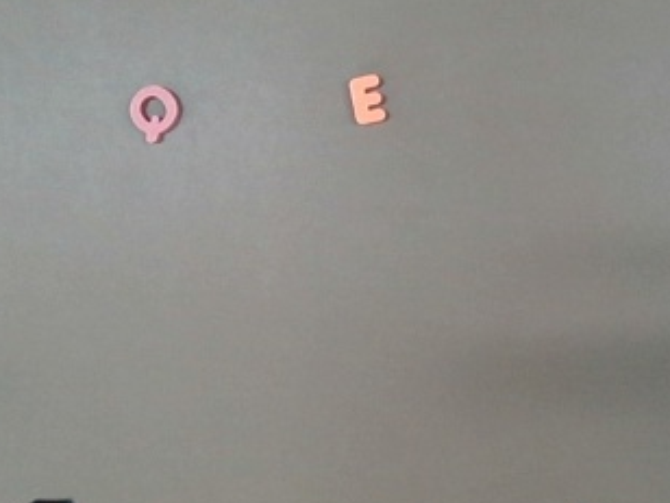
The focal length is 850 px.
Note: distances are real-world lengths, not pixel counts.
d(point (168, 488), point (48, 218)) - 21 cm
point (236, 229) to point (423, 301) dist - 14 cm
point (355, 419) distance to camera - 60 cm
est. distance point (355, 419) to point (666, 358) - 22 cm
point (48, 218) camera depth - 60 cm
